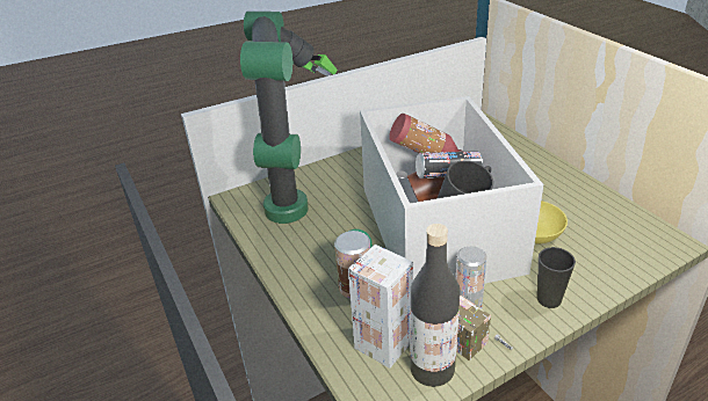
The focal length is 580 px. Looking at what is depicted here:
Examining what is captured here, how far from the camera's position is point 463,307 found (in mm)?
993

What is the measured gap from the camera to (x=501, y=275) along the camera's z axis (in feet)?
3.72

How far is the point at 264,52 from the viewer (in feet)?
3.72

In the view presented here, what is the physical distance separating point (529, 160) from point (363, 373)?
2.557 ft

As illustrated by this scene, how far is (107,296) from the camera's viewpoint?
252.9cm

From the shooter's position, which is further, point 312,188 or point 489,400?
point 489,400

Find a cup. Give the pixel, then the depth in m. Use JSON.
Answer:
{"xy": [551, 278], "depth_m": 1.022}

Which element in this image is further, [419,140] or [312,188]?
[312,188]

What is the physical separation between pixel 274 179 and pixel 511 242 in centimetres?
52.8

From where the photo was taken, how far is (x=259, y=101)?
119.5 centimetres

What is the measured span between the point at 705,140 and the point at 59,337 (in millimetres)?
2314

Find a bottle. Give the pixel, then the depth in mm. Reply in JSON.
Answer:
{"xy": [420, 136], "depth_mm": 1239}

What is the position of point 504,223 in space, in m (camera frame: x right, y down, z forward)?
(0.278, 0.042, 1.055)

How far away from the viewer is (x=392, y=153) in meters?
1.36

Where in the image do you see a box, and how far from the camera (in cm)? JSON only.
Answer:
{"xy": [381, 304], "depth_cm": 91.1}

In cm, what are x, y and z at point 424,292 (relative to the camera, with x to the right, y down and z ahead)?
(10.3, 13.5, 84.9)

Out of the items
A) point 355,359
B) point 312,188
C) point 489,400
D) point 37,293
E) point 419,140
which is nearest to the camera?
point 355,359

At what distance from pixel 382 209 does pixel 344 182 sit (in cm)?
26.5

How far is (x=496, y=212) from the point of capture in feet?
3.40

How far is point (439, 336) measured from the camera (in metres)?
0.88
